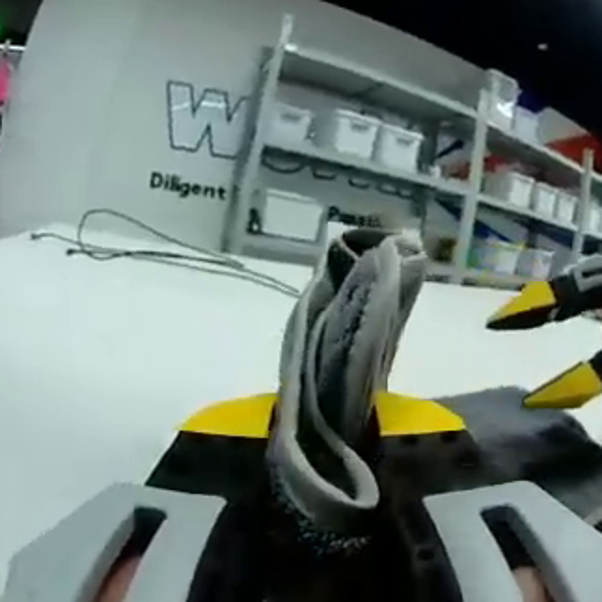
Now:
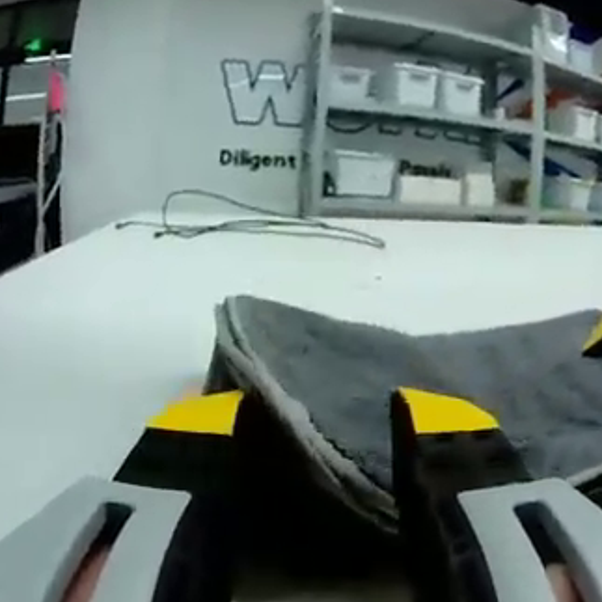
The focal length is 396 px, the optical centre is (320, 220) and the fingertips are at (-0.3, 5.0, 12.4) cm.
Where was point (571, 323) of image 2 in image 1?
[487, 402]
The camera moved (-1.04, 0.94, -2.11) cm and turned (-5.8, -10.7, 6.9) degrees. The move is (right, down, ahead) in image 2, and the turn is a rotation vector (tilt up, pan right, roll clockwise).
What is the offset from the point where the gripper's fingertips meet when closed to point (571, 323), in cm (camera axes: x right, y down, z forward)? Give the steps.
Match in image 1: (487, 402)
Lens distortion: too large to triangulate
Estimated depth ≈ 27.8 cm
Right of the camera ≈ 21.2 cm
Down from the camera ≈ 8.7 cm
Offset = (right, down, depth) - fingertips = (21.2, 8.7, 27.8) - (-0.3, 5.0, 12.4) = (21.5, 3.7, 15.4) cm
If I closed now, would that point be between the fingertips? no
